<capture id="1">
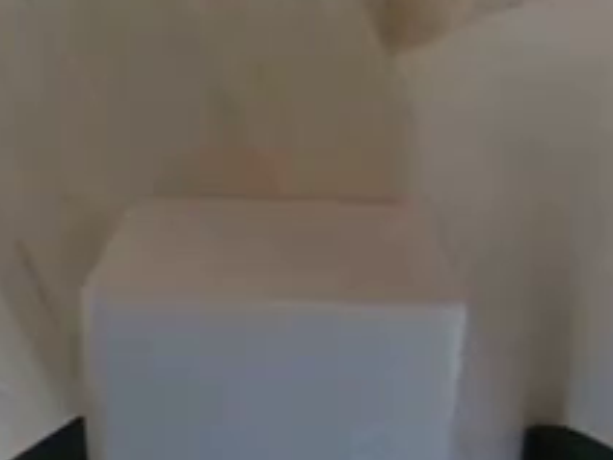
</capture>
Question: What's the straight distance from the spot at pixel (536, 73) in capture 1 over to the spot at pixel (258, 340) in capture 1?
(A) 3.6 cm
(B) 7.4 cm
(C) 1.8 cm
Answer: A

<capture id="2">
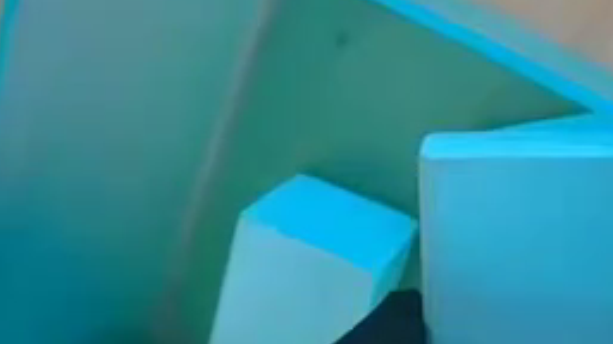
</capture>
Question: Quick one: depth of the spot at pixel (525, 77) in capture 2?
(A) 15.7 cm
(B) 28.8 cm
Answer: A

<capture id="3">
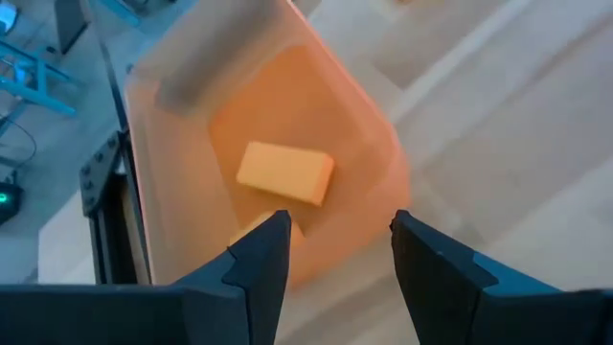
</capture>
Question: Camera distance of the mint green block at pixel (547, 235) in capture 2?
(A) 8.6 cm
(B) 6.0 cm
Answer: A

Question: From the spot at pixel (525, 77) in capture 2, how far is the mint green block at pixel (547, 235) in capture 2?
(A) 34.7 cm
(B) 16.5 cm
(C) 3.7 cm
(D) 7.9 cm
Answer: D

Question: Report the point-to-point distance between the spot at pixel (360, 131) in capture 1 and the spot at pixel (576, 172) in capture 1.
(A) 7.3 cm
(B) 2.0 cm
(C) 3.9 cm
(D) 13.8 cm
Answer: B

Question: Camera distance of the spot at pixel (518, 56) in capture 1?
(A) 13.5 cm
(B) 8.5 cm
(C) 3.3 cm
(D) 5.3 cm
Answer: B

